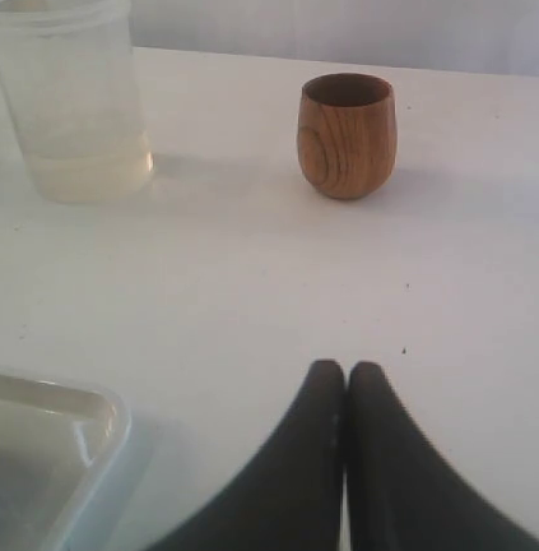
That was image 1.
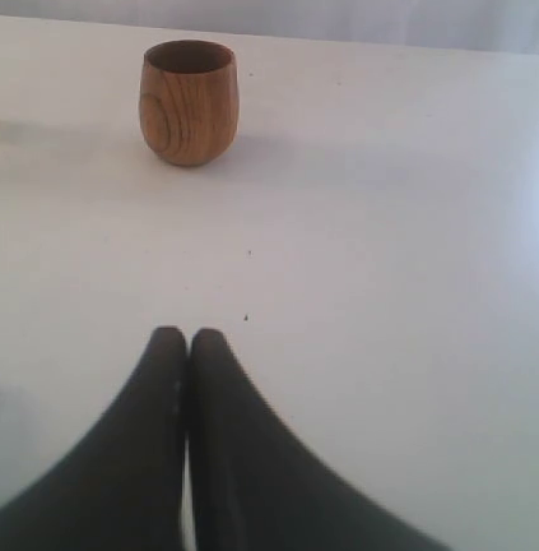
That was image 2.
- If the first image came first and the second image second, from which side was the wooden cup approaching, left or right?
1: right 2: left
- 1: right
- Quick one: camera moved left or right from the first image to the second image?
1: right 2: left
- 1: right
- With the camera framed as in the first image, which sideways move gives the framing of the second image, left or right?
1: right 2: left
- 1: right
